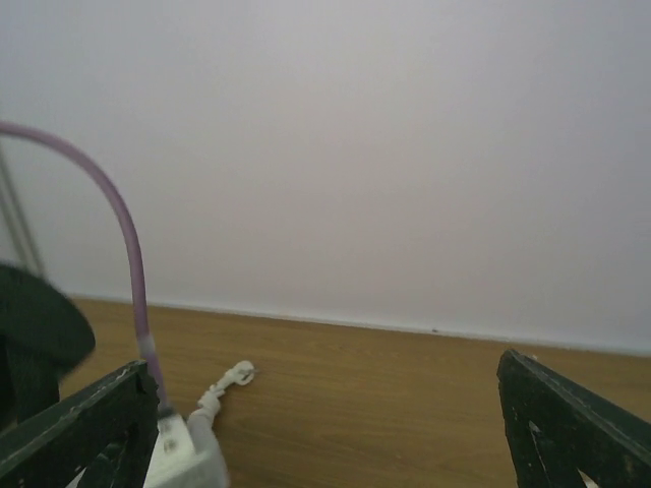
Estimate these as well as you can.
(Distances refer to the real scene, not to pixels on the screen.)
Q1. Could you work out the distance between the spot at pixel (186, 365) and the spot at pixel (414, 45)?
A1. 55.3 centimetres

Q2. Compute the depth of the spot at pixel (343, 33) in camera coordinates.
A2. 52.1 centimetres

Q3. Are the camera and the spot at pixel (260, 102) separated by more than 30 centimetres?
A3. Yes

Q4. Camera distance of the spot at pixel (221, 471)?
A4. 20.3 centimetres

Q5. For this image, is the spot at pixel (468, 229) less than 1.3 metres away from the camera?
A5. Yes

